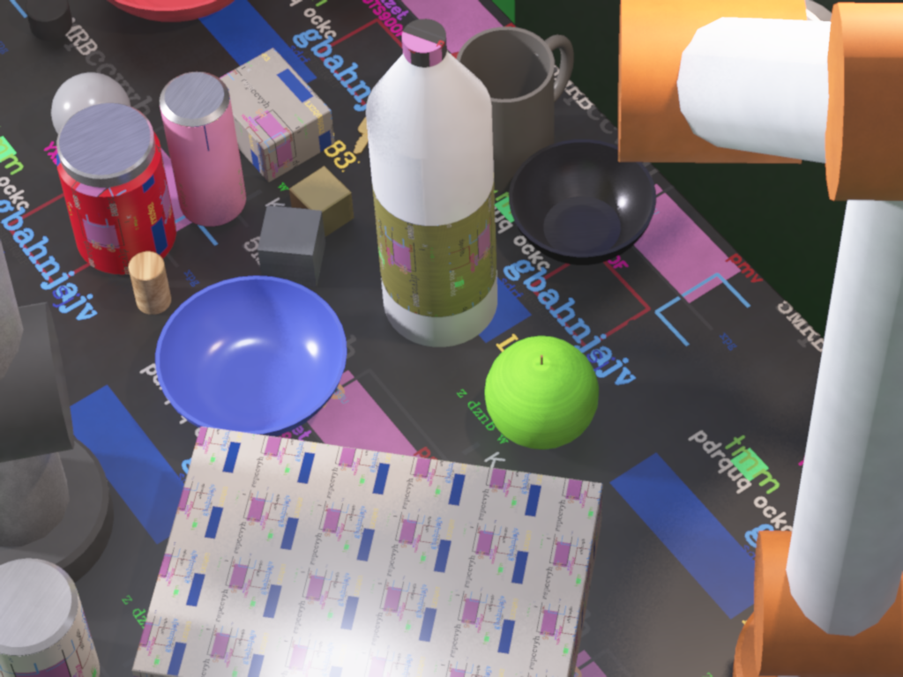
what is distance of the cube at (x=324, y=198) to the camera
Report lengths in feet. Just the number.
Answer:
7
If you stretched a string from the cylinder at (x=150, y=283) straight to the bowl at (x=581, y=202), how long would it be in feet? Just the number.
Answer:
1
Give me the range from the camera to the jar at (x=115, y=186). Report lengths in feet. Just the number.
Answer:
7
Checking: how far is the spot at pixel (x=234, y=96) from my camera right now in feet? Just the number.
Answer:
7
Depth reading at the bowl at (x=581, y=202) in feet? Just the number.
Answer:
7
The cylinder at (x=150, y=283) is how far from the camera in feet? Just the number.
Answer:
7
